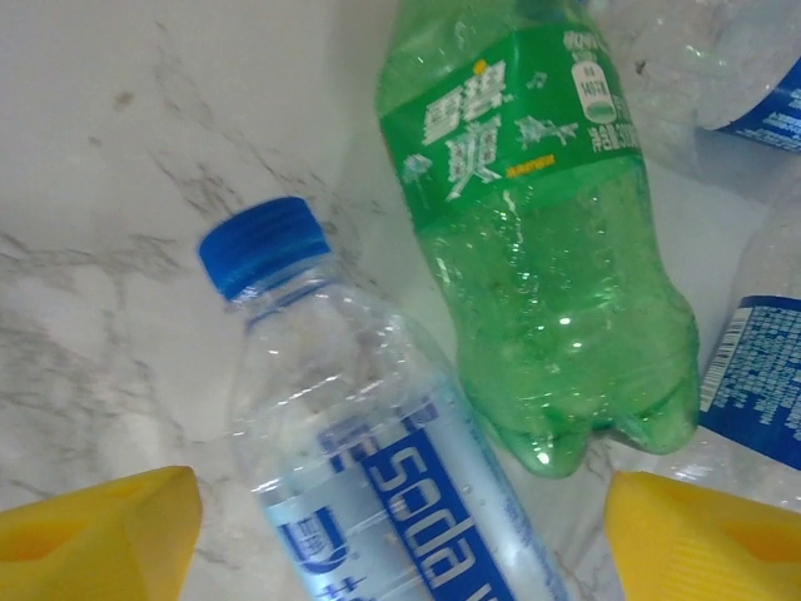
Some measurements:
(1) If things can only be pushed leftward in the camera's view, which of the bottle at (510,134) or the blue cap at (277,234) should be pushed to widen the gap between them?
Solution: the blue cap
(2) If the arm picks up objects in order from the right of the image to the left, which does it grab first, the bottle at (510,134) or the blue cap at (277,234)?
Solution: the bottle
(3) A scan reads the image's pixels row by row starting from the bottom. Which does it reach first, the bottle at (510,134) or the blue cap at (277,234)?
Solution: the blue cap
